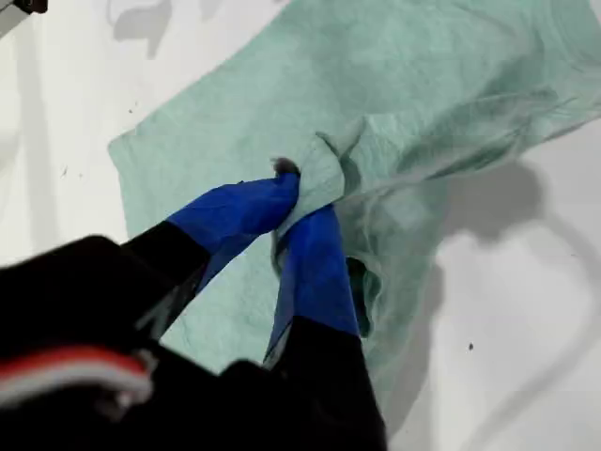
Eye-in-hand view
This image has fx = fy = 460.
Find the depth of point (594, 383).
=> 24.0 centimetres
